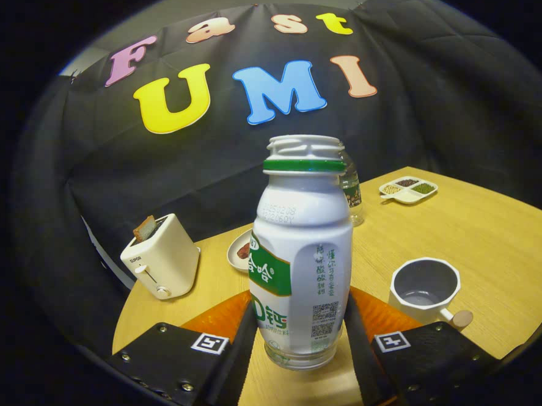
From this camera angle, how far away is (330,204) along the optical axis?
0.082 meters

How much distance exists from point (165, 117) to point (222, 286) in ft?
2.195

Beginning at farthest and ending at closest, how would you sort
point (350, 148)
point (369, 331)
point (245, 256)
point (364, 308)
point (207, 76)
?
point (350, 148), point (207, 76), point (245, 256), point (364, 308), point (369, 331)

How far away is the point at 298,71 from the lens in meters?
0.630

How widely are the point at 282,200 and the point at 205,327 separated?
0.088m

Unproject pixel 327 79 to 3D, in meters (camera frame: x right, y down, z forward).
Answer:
(0.212, -0.610, 0.655)

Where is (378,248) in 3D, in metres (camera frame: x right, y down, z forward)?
(0.204, 0.103, 0.329)

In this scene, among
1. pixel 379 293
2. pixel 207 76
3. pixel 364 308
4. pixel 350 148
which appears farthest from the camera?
pixel 350 148

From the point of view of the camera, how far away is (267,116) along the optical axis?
670 mm

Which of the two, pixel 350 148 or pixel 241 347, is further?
pixel 350 148

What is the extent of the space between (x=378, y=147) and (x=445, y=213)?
0.558 metres

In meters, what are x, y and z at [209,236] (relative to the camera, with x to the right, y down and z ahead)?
(-0.246, 0.148, 0.739)

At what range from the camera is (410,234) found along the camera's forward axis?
0.327m

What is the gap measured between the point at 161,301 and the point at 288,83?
2.983 feet

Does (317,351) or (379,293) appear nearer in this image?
(317,351)

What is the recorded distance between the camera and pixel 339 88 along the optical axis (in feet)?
2.205

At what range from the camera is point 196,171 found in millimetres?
673

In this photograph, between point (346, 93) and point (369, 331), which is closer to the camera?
point (369, 331)

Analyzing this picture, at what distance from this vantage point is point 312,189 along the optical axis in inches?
3.25

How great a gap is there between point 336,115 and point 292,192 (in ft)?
2.578

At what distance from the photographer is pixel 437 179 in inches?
18.76

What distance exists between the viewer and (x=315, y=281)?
0.081 metres

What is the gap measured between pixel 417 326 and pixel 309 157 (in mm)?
113
